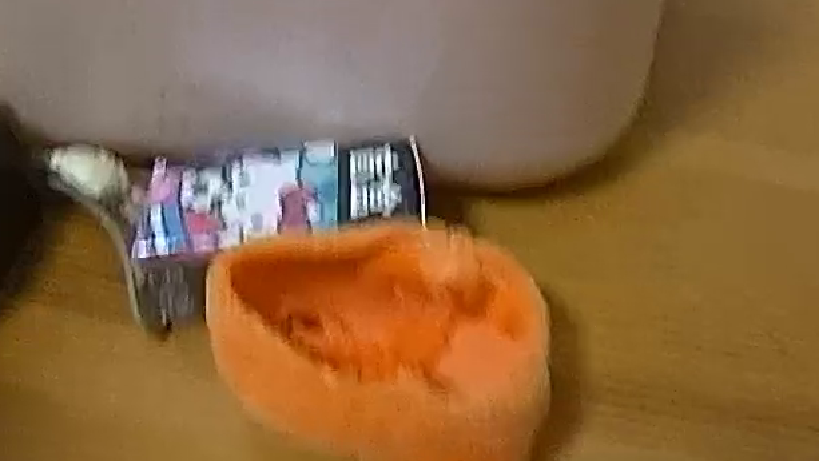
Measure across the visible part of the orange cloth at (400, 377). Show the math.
Real size ≈ 5.3 cm
Opposite edges: (207, 318), (541, 420)
Size in pixels = √((541 - 207)² + (420 - 318)²) = 349 px
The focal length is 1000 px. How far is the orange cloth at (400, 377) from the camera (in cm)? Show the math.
Depth = focal length · real size / size in pixels = 1000 · 5.3 / 349 = 15.2 cm
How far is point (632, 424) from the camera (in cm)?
16.9
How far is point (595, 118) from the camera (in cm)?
18.9
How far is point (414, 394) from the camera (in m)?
0.144
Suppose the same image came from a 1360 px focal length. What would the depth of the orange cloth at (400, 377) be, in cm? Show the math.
Depth = focal length · real size / size in pixels = 1360 · 5.3 / 349 = 20.7 cm
